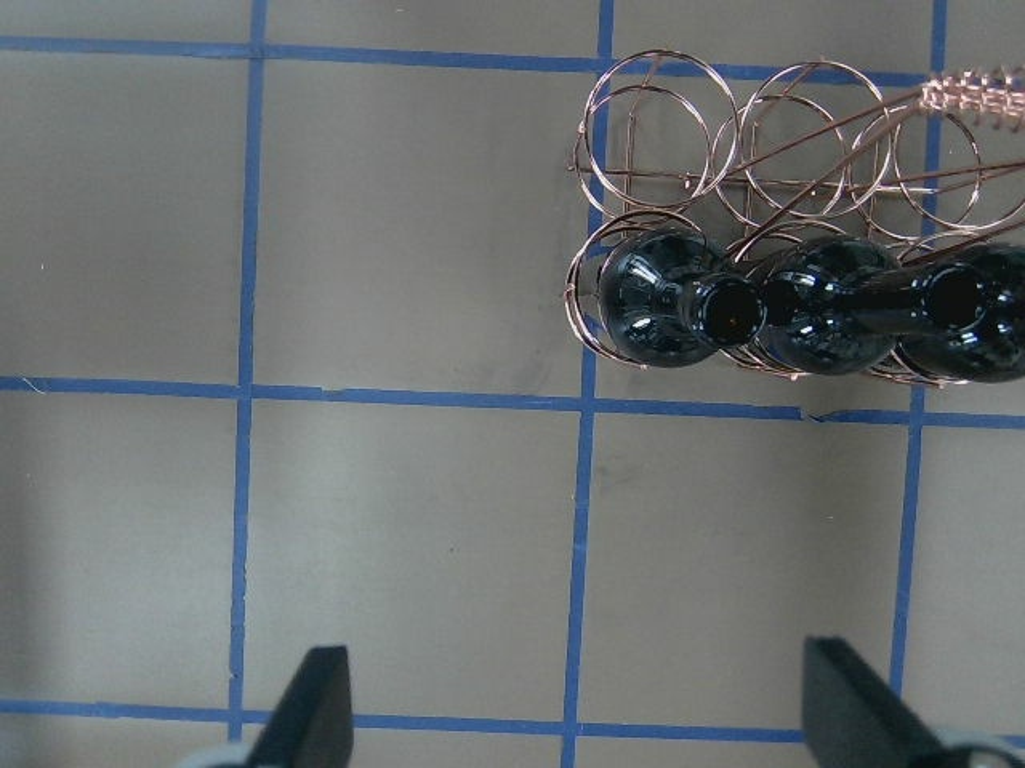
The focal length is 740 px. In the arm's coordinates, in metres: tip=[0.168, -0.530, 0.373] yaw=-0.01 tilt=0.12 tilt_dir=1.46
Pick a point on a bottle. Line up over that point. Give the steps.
Bottle: at (841, 300)
Going straight down, the gripper lands at: (529, 468)
Offset right in the image: about 0.143 m
Offset up in the image: about 0.095 m
Image right, in the arm's axes = (cos(yaw), sin(yaw)) = (cos(-0.01), sin(-0.01)) = (1.000, -0.010)
Image up, in the arm's axes = (-sin(yaw), cos(yaw)) = (0.010, 1.000)
Move = offset right * image right + offset up * image up = 0.143 * (1.000, -0.010) + 0.095 * (0.010, 1.000) = (0.144, 0.094) m
New position = tip + move = (0.168, -0.530) + (0.144, 0.094) = (0.312, -0.436) m
Length of the move = sqrt(0.144^2 + 0.094^2) = 0.172 m
Lined up already (within 0.02 m)? 0.172 >= 0.02, so no
